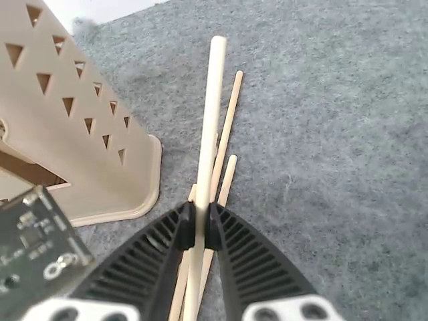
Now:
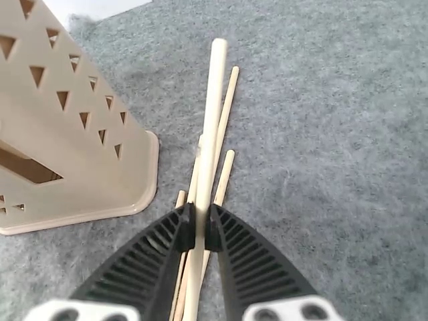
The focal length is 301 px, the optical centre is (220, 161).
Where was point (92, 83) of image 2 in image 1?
[97, 88]
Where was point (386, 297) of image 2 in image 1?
[386, 303]
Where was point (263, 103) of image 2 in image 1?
[265, 108]
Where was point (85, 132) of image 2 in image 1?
[90, 137]
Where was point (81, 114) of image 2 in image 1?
[86, 119]
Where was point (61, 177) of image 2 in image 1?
[65, 181]
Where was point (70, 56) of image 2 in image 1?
[75, 62]
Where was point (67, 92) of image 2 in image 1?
[72, 98]
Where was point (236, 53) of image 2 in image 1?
[238, 58]
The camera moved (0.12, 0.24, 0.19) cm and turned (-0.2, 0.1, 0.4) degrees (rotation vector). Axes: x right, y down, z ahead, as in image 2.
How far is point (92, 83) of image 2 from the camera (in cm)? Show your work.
Match in image 1: (97, 88)
Lens distortion: small
Corrected for the turn = (97, 88) rotated by (0.2, -0.1, -0.4) degrees = (96, 88)
Disparity in y = 88 - 83 = 5 px, too small to triangulate
Depth ≈ 17.5 cm
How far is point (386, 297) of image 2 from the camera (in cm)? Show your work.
Match in image 1: (386, 303)
Lens distortion: small
Corrected for the turn = (386, 303) rotated by (0.2, -0.1, -0.4) degrees = (386, 300)
Disparity in y = 300 - 297 = 3 px, too small to triangulate
Depth ≈ 15.2 cm
